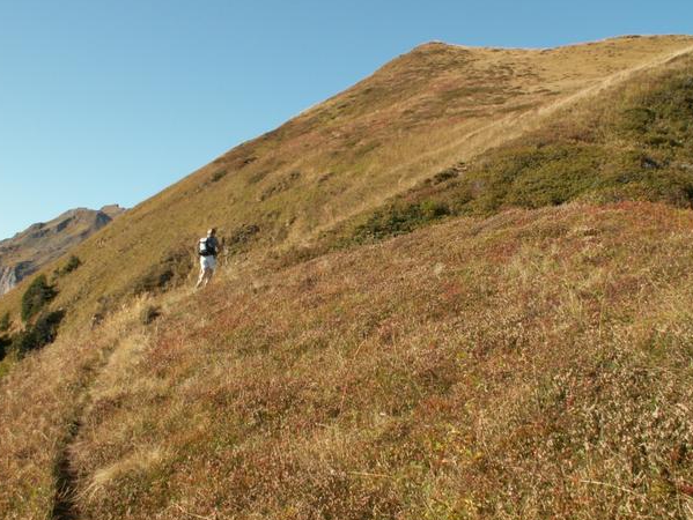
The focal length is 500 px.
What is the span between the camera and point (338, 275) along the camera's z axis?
15597 mm

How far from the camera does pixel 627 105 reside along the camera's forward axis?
27731 millimetres

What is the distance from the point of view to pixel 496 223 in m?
16.7

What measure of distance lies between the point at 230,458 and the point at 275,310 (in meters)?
6.75

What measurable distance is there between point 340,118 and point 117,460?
56.6 metres

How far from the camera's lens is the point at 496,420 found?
5.55 metres

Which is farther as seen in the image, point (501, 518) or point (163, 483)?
point (163, 483)

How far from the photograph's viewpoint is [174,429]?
810 centimetres

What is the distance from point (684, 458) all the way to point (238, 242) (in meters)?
32.7

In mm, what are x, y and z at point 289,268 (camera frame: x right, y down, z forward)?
(-2249, 341, 19920)

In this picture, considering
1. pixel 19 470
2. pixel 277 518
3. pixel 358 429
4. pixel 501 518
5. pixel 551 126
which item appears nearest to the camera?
pixel 501 518

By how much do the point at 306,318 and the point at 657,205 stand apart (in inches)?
442

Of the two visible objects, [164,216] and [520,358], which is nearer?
[520,358]

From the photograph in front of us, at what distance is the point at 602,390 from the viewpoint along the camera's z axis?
213 inches

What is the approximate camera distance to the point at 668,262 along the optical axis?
8.53 metres

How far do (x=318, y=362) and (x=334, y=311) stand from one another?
270 centimetres

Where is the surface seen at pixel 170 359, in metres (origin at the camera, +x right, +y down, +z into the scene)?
(-4.05, 2.31, 11.63)

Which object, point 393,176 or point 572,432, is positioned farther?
point 393,176

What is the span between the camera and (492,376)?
22.1ft

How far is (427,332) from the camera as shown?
908 cm

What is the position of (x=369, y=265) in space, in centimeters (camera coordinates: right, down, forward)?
(74, 16, 1591)

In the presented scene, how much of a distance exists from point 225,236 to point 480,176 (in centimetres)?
2004

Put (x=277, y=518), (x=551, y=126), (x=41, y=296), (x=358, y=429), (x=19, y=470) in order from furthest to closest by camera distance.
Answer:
1. (x=41, y=296)
2. (x=551, y=126)
3. (x=19, y=470)
4. (x=358, y=429)
5. (x=277, y=518)
